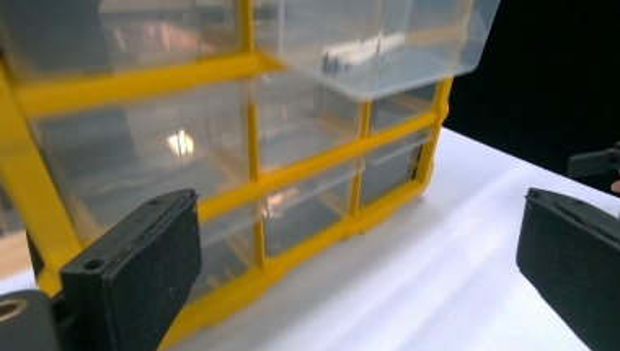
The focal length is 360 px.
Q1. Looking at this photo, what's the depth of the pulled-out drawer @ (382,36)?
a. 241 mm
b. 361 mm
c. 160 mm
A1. c

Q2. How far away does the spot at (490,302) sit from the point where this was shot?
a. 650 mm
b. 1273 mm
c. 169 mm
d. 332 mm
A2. d

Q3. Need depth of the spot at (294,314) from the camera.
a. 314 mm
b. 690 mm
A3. a

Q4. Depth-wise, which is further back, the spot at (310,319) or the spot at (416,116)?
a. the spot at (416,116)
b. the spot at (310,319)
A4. a

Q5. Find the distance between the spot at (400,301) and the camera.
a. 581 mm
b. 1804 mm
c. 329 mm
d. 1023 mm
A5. c

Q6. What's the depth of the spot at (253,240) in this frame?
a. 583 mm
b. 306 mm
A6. b

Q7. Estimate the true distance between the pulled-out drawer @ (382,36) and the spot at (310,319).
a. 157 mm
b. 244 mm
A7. b

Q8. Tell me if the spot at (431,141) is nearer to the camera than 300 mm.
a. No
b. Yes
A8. a

